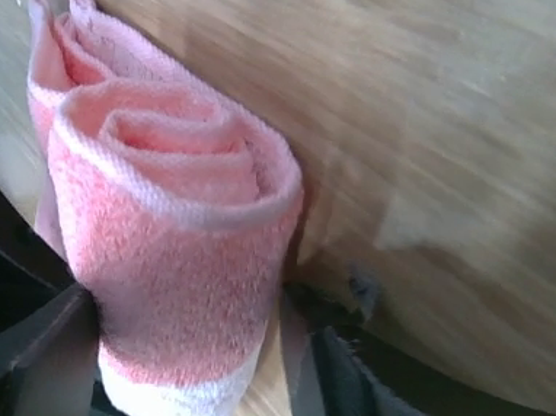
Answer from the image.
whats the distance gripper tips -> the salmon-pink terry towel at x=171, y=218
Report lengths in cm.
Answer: 4.1
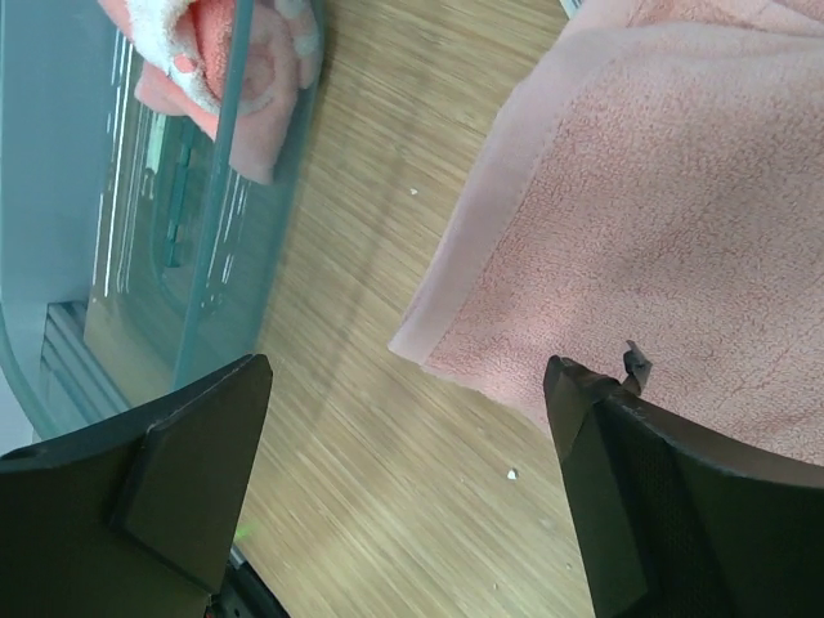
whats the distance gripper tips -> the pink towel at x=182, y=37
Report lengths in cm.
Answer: 18.2
